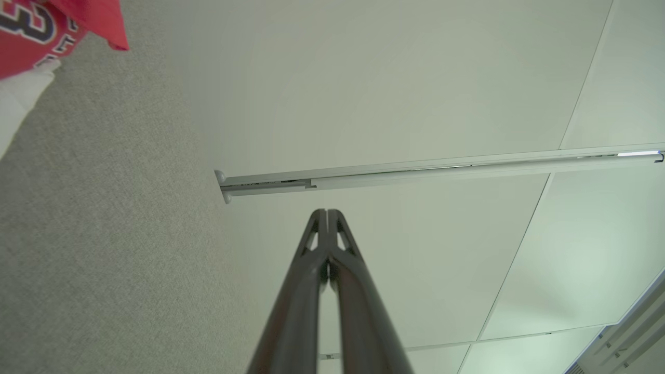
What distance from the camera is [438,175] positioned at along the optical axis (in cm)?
78.2

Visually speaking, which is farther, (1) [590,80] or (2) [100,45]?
(1) [590,80]

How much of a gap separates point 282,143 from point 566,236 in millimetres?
1101

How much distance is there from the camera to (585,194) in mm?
854

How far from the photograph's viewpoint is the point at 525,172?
79.4 centimetres

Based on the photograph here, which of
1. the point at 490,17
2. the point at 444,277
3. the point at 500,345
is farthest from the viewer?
the point at 500,345

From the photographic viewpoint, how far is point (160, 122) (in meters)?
0.25

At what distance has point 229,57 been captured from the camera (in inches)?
23.12

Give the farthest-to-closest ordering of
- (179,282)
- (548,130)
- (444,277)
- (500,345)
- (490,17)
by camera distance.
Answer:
(500,345) > (444,277) > (548,130) > (490,17) > (179,282)

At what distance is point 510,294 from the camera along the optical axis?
1.10 metres

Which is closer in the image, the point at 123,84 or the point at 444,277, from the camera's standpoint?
the point at 123,84

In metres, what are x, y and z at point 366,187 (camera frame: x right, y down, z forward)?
(0.097, -0.024, 0.796)

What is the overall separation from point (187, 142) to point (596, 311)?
75.01 inches

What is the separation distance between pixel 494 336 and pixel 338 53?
4.906 feet

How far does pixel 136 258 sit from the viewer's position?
0.20 m

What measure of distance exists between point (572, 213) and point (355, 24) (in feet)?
3.24

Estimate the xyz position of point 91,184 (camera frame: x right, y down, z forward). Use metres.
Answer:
(-0.163, -0.007, 0.162)

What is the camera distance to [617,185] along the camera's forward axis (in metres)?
0.85

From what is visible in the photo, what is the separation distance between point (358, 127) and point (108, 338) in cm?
64.5

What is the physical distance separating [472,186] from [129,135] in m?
0.87

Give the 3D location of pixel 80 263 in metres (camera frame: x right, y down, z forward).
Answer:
(-0.157, 0.042, 0.147)

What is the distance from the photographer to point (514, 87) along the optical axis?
669 millimetres

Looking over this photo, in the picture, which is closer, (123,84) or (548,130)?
(123,84)
